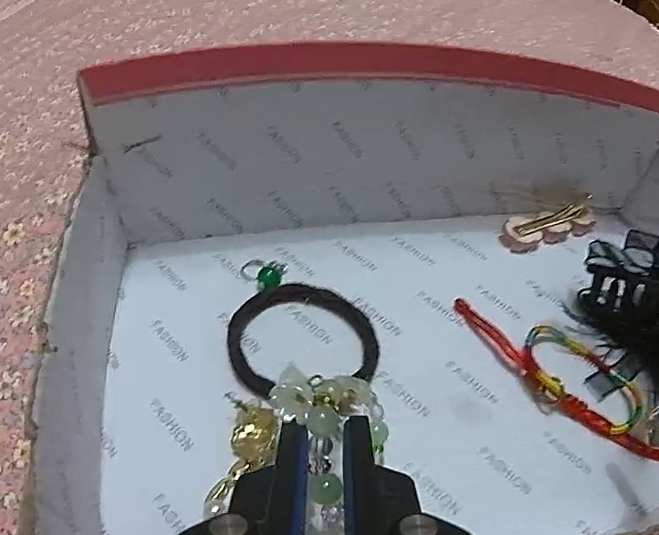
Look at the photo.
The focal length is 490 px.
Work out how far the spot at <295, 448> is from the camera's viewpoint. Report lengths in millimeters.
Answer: The spot at <295, 448> sits about 102 millimeters away.
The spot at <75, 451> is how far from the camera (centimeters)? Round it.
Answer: It's roughly 12 centimeters from the lens.
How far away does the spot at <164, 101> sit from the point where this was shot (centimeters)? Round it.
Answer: 16 centimeters.
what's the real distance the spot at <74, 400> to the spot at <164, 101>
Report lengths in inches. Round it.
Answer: Roughly 4 inches.
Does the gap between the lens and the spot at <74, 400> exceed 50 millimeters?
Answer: yes
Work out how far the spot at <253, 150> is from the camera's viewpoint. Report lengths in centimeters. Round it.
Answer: The spot at <253, 150> sits about 19 centimeters away.
